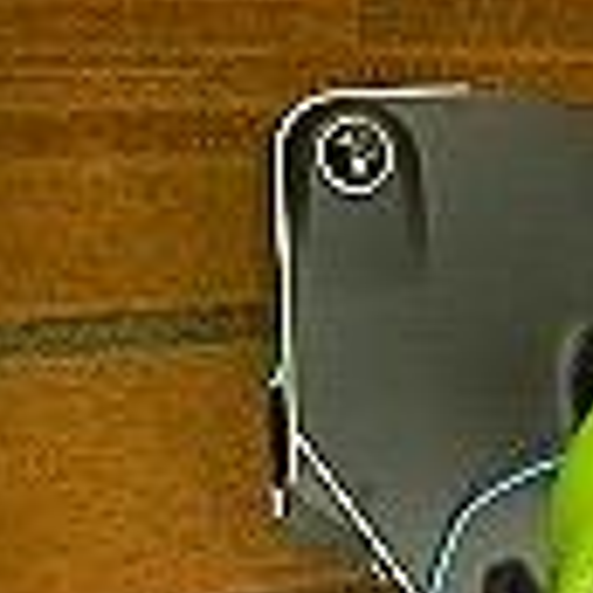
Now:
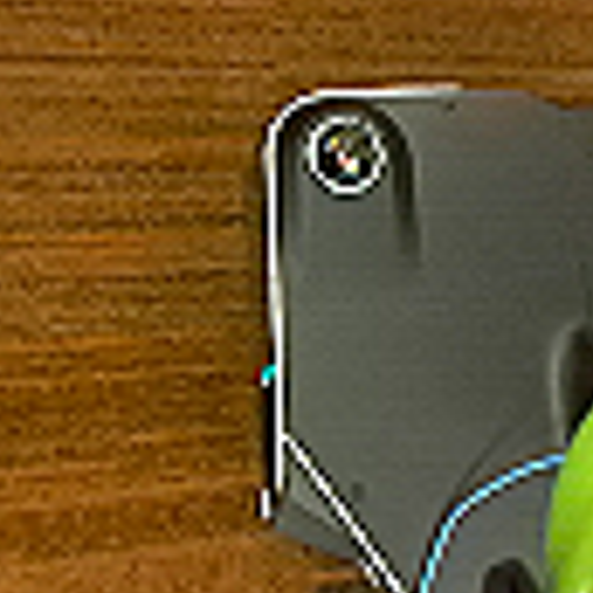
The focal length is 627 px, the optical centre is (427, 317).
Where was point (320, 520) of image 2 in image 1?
moved
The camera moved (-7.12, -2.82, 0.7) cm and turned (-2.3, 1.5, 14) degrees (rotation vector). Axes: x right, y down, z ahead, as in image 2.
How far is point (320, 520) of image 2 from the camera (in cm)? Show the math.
In image 1: it moved, so can't triangulate
Depth by eye ≈ 39.3 cm
